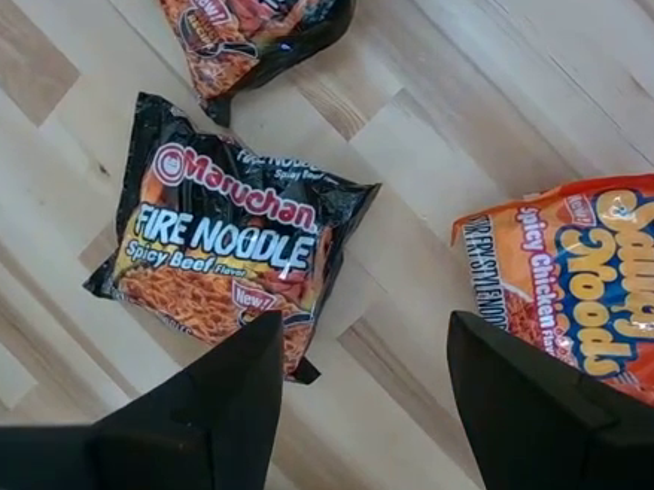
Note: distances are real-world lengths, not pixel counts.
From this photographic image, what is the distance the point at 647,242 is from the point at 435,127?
119 mm

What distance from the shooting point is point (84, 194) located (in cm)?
30.6

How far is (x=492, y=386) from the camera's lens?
0.272 feet

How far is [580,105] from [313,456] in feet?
0.852

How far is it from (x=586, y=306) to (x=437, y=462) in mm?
137

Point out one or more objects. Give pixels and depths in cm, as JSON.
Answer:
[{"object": "red packet", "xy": [623, 307], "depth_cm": 22.3}]

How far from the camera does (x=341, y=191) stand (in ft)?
0.857

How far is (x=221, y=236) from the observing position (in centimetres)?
25.9

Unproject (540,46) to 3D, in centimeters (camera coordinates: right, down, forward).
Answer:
(11.4, -10.6, 26.0)

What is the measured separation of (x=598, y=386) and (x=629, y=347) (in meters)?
0.185

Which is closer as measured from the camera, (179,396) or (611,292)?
(179,396)

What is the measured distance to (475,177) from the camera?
0.272 metres

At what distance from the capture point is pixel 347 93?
27.6cm

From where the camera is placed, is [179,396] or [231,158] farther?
[231,158]

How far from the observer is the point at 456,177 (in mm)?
274

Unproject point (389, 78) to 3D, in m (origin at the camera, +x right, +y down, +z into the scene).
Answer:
(0.035, -0.094, 0.272)

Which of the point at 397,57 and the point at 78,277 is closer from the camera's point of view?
the point at 397,57

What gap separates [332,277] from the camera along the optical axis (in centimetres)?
27.5
